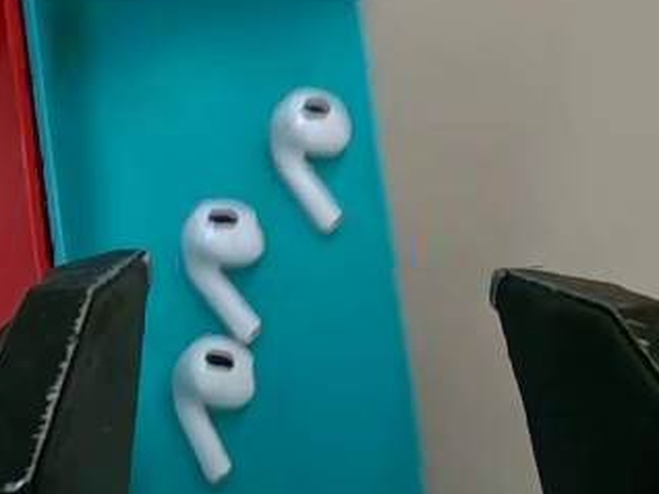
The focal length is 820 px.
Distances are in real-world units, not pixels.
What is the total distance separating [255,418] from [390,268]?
1.73 inches

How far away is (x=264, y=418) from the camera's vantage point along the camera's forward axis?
6.85 inches

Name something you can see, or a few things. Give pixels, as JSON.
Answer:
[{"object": "blue tray", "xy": [330, 461]}]

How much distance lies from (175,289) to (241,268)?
15 millimetres

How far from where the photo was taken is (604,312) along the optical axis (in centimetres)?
8.1

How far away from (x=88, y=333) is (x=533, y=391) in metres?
0.052

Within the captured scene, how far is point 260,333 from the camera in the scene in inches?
6.87

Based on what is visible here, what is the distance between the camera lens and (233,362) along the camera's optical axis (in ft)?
0.559

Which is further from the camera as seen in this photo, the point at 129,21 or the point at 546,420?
the point at 129,21

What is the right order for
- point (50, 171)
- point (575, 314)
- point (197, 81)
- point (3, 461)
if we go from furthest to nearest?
point (197, 81), point (50, 171), point (575, 314), point (3, 461)

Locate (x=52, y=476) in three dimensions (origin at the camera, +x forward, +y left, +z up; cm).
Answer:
(6.1, 2.1, -1.7)

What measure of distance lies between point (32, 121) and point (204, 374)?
60 mm

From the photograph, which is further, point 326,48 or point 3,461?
point 326,48

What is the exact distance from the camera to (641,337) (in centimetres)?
7.6

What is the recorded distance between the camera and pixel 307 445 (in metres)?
0.176

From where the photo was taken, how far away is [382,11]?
0.185 meters

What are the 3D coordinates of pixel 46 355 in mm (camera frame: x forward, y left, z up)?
(69, 24, -9)

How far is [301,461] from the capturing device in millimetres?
175
